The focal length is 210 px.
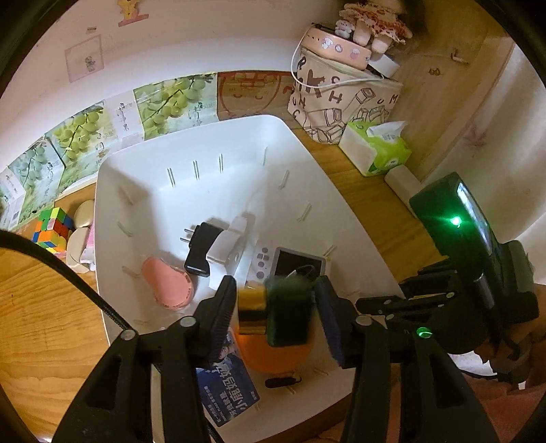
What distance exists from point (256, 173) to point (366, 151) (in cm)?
20.0

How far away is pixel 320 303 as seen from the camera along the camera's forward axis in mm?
91

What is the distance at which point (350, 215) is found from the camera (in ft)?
0.649

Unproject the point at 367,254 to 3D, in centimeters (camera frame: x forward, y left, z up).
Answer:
(19.2, -9.2, -2.6)

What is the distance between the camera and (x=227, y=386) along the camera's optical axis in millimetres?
133

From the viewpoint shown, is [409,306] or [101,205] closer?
[409,306]

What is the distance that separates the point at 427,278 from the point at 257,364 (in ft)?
0.576

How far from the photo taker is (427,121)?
0.986 ft

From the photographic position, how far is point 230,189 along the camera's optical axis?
0.294 m

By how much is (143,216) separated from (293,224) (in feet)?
0.682

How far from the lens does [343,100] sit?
0.300 m

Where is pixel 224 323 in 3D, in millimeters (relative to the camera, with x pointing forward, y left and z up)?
(81, 21, -40)

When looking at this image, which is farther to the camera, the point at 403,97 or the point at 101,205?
the point at 403,97

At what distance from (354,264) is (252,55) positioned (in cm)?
39.0

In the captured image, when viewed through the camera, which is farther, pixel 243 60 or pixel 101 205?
pixel 243 60

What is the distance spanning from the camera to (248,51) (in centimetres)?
28.2

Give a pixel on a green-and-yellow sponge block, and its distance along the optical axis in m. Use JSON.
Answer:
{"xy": [276, 310], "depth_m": 0.089}

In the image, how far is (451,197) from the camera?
0.258 feet
